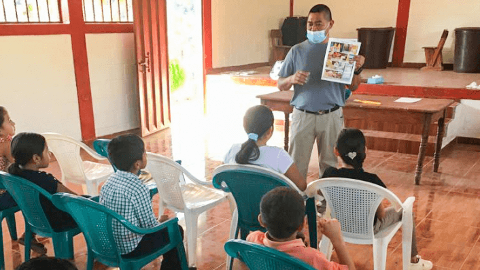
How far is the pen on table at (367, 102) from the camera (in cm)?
411.5
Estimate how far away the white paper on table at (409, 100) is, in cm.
417.2
